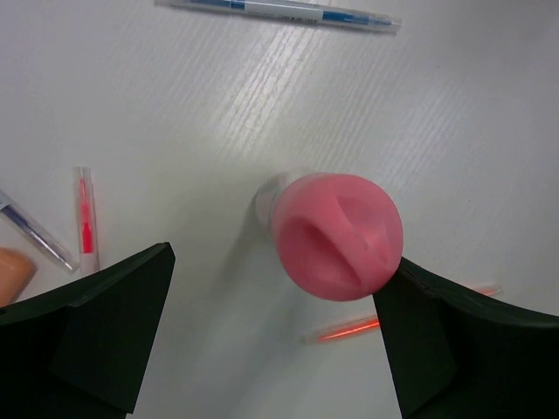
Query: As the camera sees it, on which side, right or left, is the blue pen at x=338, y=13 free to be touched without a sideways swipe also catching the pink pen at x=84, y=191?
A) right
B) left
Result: A) right
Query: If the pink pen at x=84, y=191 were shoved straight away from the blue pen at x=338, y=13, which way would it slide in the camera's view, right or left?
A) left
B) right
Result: A) left
